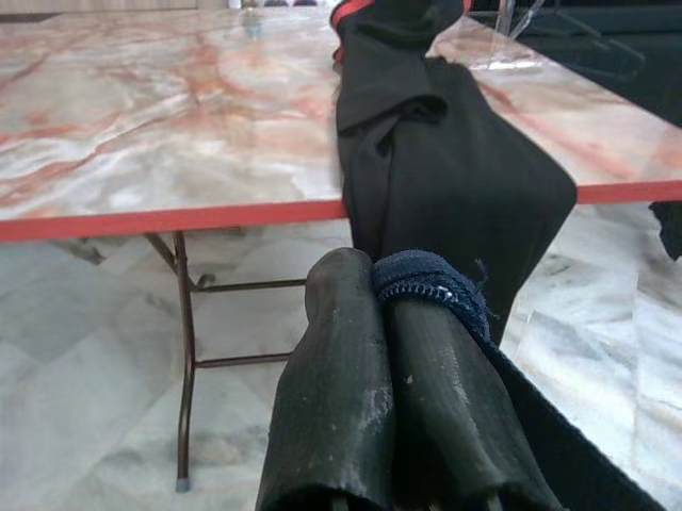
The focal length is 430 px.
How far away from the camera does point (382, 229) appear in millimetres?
297

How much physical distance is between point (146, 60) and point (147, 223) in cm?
39.7

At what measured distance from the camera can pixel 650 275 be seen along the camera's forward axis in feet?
4.243

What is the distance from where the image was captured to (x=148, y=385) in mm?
977

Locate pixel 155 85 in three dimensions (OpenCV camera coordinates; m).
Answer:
(-0.211, -0.192, 0.480)

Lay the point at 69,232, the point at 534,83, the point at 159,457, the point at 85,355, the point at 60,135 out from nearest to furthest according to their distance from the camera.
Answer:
the point at 69,232
the point at 60,135
the point at 534,83
the point at 159,457
the point at 85,355

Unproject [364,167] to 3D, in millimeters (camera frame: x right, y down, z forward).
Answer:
(16, -61, 298)

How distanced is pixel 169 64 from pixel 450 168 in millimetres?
431

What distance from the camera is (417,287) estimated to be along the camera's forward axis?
0.244ft

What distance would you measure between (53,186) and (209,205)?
122 mm

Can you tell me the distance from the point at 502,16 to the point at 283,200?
77.0 centimetres

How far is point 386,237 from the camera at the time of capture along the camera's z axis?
11.67 inches

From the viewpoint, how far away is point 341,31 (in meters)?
0.496

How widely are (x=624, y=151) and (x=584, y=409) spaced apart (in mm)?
784

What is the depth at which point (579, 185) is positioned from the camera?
0.312 m

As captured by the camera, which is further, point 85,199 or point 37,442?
point 37,442

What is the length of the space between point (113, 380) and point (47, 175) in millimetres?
816

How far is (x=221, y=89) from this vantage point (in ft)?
1.536

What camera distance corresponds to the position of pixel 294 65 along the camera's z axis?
1.800 feet

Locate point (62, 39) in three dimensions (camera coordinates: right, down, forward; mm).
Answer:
(-442, -341, 671)

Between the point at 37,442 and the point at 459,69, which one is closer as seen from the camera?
the point at 459,69

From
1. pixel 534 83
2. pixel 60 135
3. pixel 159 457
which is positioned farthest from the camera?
pixel 159 457

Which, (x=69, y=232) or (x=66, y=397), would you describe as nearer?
(x=69, y=232)
